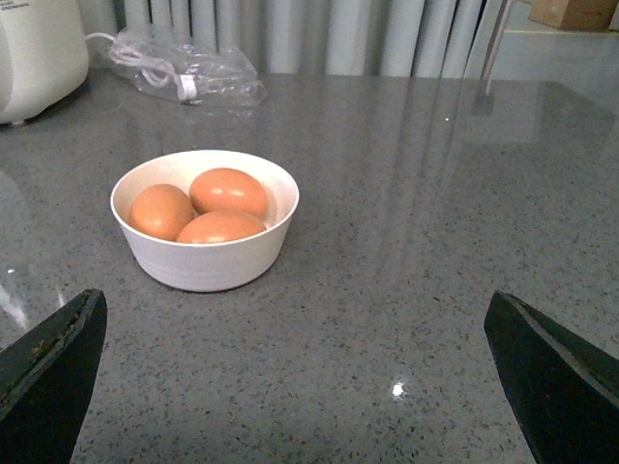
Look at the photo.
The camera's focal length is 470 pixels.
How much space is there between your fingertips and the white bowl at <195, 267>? 6.4 inches
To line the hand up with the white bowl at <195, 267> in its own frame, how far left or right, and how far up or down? left by 1.5 inches / down by 3.6 inches
